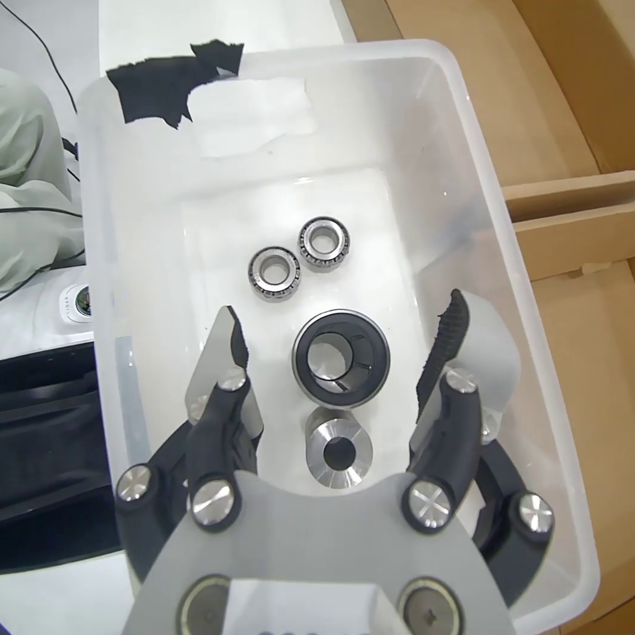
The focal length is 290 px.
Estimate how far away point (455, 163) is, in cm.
15.6
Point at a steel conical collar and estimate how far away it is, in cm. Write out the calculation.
Pixel: (320, 441)
Edges: (305, 448), (372, 448)
Span in the image = 372 - 305 = 67 px
Physical span: about 3.7 cm
Distance = focal length * physical span / span in the image = 290 * 3.7 / 67 = 16.0 cm
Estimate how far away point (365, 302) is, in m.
0.222
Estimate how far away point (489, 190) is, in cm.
13.9
